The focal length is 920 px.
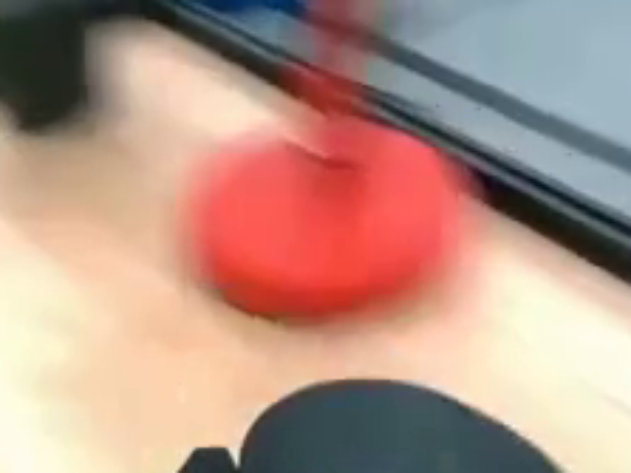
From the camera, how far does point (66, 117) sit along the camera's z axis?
23.63 inches

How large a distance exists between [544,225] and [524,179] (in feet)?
0.090

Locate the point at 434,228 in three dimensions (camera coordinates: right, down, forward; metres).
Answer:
(0.055, -0.003, 0.463)

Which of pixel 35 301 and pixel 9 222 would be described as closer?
pixel 35 301

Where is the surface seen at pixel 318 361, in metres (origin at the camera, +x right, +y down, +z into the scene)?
(0.000, 0.058, 0.431)

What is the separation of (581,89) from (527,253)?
5.617 ft

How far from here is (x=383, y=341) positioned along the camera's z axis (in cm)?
43.9

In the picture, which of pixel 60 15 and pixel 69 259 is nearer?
pixel 69 259

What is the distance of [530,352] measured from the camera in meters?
0.430

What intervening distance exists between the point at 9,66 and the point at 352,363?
297 mm

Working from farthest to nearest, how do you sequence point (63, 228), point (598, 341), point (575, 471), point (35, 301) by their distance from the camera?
1. point (63, 228)
2. point (35, 301)
3. point (598, 341)
4. point (575, 471)

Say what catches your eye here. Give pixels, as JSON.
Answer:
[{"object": "black rubber band", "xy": [454, 451]}]

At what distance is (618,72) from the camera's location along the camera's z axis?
2145mm

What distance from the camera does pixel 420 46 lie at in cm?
231.0

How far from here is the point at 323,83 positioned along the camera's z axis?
455mm

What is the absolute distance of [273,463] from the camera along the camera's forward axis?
9.6cm

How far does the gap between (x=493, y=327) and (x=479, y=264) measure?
4.4 centimetres

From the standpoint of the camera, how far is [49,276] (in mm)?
490
